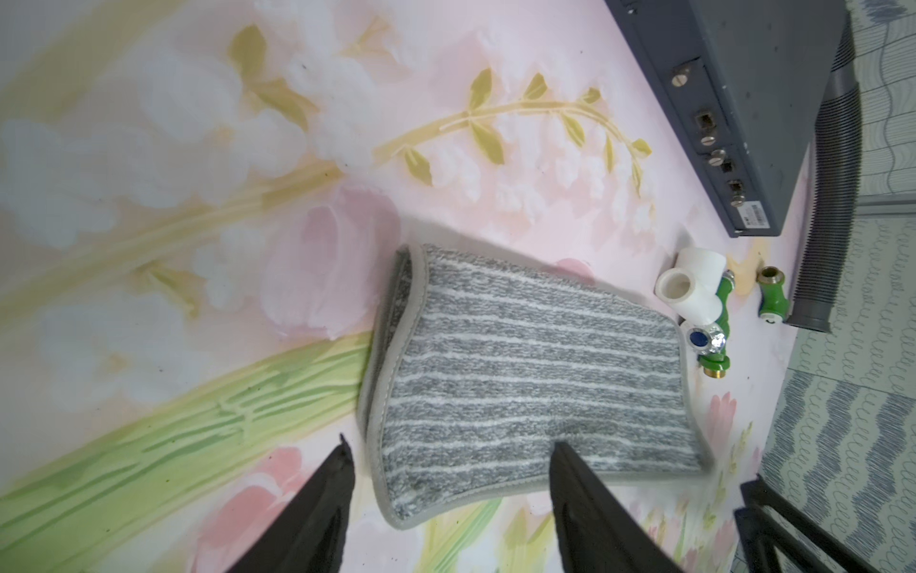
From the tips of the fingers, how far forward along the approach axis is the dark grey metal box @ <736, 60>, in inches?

9.4

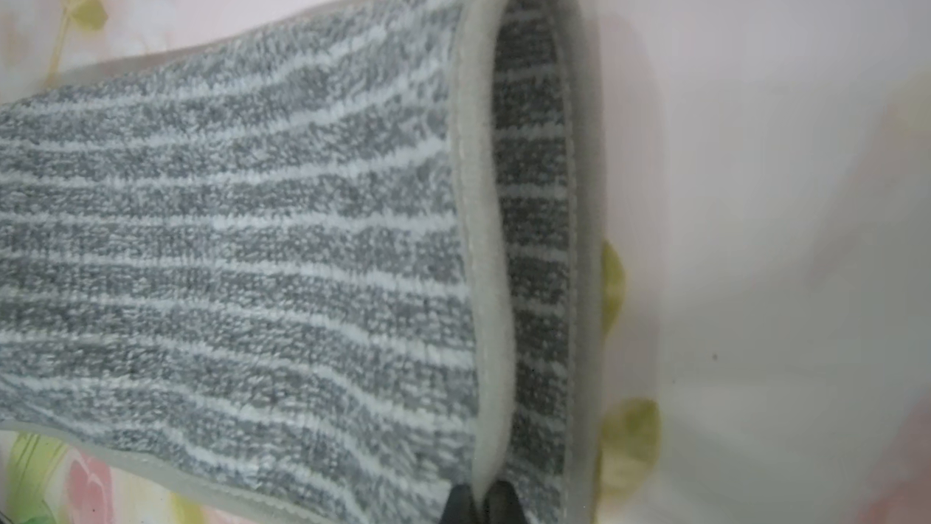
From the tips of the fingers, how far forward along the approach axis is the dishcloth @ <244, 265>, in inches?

2.2

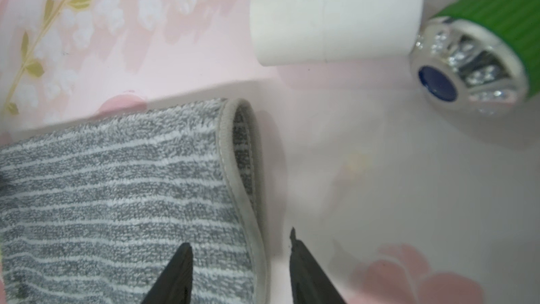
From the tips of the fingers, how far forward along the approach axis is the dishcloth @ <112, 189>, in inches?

2.2

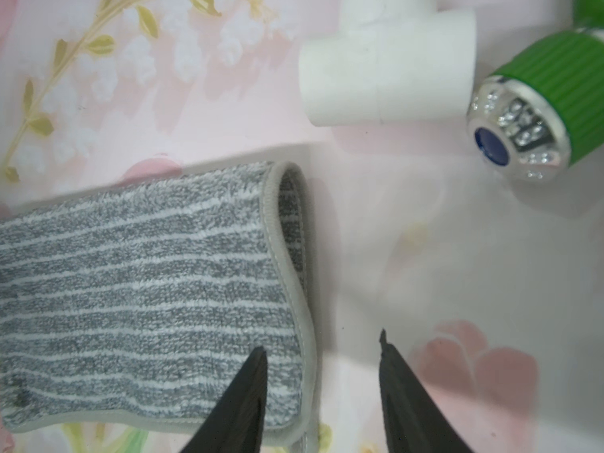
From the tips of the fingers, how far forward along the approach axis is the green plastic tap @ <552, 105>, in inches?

0.7

